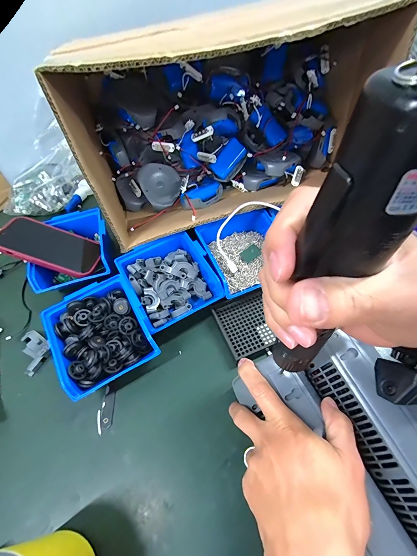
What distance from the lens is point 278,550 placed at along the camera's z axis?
6.37 inches

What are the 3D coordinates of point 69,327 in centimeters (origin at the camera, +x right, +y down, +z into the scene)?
(-18.2, 6.7, 34.1)

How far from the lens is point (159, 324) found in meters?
0.36

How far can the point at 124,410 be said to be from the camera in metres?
0.33

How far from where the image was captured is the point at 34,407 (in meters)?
0.35

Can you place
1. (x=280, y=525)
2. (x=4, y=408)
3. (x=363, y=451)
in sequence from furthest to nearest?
(x=4, y=408), (x=363, y=451), (x=280, y=525)

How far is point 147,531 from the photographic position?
0.26 m

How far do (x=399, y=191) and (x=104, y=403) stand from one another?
1.233 feet

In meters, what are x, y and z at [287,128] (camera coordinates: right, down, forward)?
(0.137, -0.257, 0.494)

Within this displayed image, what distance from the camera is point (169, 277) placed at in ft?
1.31

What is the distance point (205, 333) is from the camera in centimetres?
38.1

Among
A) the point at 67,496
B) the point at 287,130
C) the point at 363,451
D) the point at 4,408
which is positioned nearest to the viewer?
the point at 363,451

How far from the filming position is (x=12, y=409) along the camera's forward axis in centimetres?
34.7

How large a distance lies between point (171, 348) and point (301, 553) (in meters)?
0.26

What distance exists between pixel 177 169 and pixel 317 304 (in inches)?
18.86

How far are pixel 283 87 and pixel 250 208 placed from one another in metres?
0.25

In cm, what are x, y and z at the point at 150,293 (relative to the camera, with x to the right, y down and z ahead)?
(-8.7, 2.6, 39.1)

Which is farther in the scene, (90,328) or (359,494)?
(90,328)

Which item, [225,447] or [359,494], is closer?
[359,494]

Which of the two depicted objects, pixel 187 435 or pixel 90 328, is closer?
pixel 187 435

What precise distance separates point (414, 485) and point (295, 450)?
11.9 centimetres

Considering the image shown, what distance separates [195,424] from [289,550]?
0.18m

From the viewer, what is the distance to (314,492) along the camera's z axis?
0.18 meters
